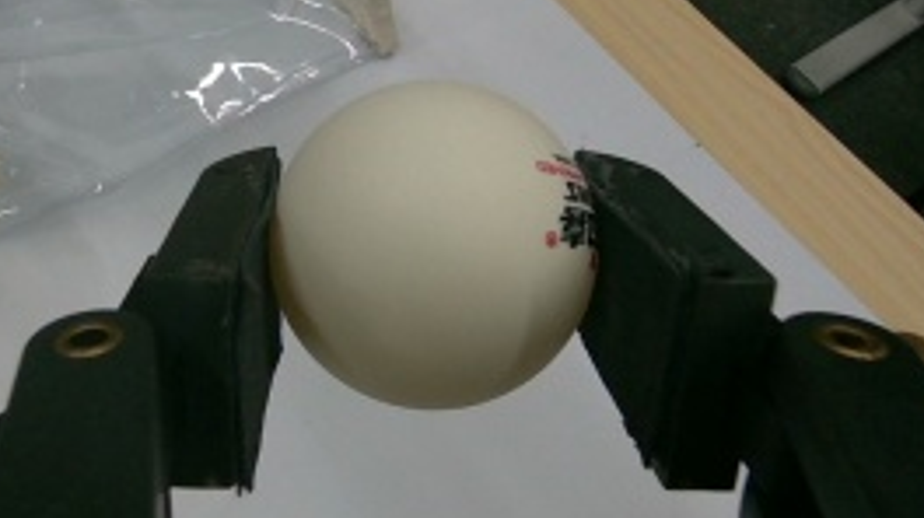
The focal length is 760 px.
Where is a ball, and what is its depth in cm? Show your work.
Location: (432, 267)
Endpoints: (274, 245), (593, 245)
Apparent size = 593 - 274 = 319 px
Actual size ≈ 3.7 cm
Depth = focal length · actual size / apparent size = 760 · 3.7 / 319 = 8.8 cm
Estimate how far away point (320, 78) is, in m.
0.36
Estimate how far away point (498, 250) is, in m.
0.08
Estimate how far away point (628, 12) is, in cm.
44.1
